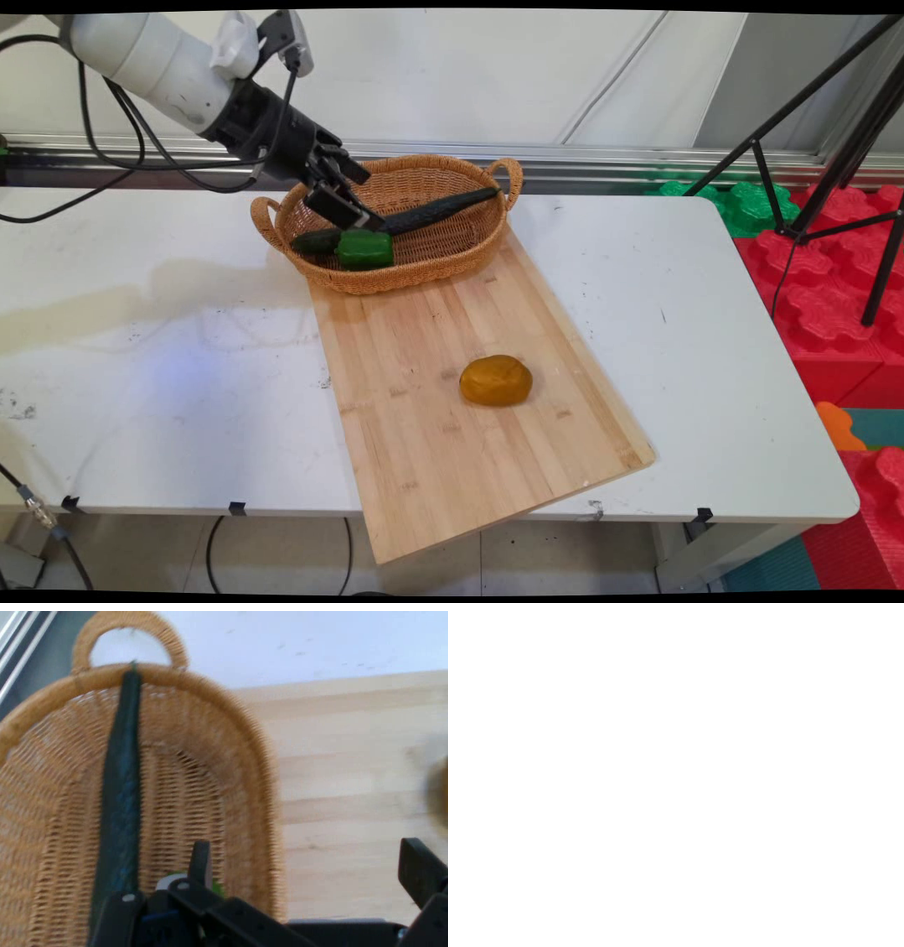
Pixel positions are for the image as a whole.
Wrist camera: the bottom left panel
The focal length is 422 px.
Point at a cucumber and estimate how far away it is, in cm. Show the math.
Location: (120, 808)
Endpoints: (102, 804), (141, 807)
Span in the image = sqrt((141 - 102)^2 + (807 - 804)^2) = 39 px
Actual span: about 3.2 cm
Distance from the camera = focal length * actual span / span in the image = 422 * 3.2 / 39 = 34.6 cm
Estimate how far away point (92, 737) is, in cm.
42.4
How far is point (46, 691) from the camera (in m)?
0.385
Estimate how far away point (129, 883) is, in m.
0.333
